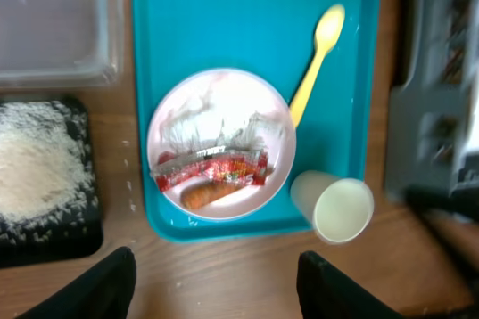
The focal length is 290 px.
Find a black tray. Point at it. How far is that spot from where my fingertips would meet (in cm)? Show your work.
Where the fingertips would meet: at (214, 261), depth ≈ 9.5 cm
Black tray: at (20, 243), depth ≈ 34.9 cm
Ahead = object depth - fingertip depth = 34.9 - 9.5 = 25.4 cm
Right of the fingertips ≈ -23.8 cm
Down from the fingertips ≈ 6.9 cm
Distance = √(ahead² + right² + down²) = √(25.4² + (-23.8)² + 6.9²) = 35.5 cm
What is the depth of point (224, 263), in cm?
41.3
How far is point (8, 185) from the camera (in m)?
0.332
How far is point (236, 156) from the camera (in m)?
0.329
